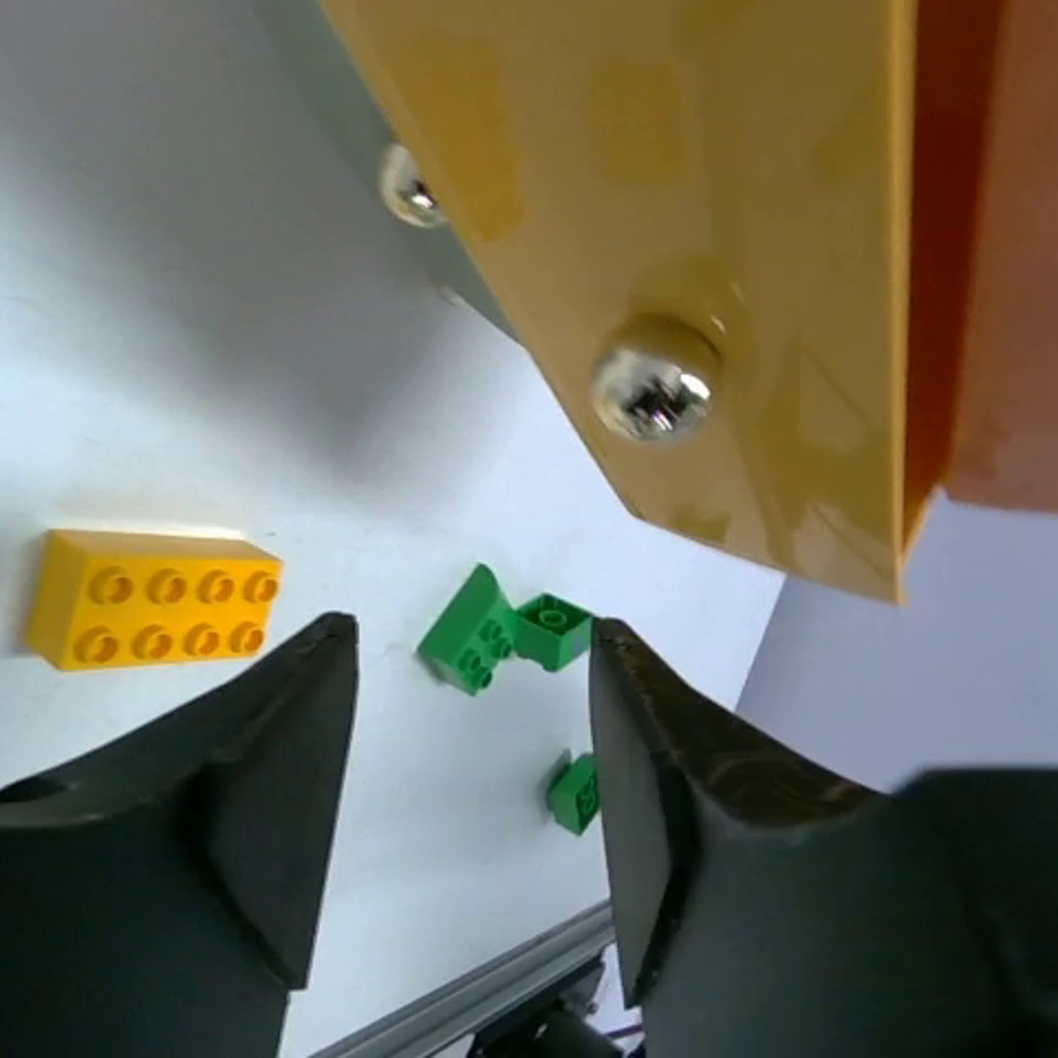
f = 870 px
Query: Please report the distance between the lens and the yellow-orange brick at pixel <124, 600>.
Result: around 8.6 in
Query: From this photo, how wide is the yellow-orange brick at pixel <124, 600>?
Result: around 1.3 in
Query: How far is the small green brick at pixel <466, 644> from where the picture was taken?
Result: around 14.3 in
Query: How much jaw opening does the small green brick at pixel <466, 644> require?
Result: around 1.4 in
Query: Q: distance between the small green brick at pixel <466, 644> and the yellow-orange brick at pixel <124, 600>?
Result: around 6.7 in
